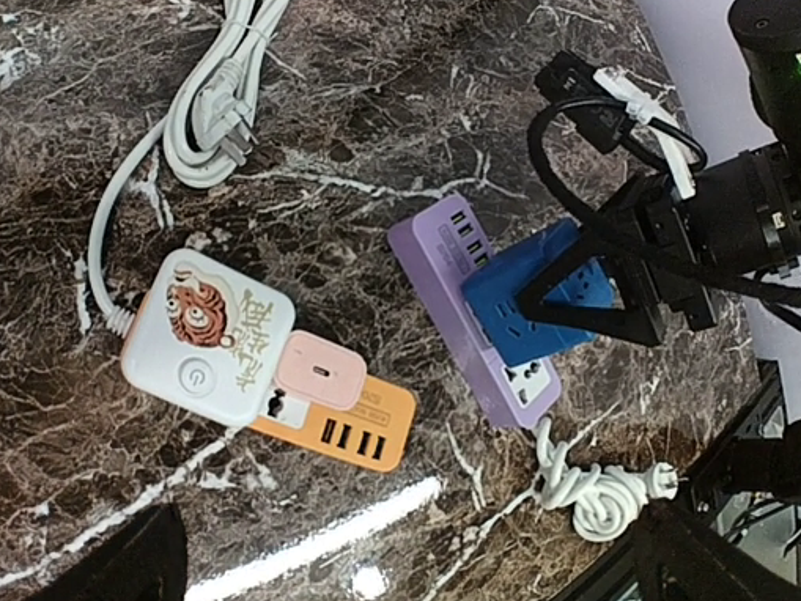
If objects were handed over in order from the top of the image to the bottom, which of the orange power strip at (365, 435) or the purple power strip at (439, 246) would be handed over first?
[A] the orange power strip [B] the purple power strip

[B] the purple power strip

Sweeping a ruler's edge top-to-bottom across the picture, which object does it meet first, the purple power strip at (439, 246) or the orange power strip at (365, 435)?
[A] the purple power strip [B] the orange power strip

[A] the purple power strip

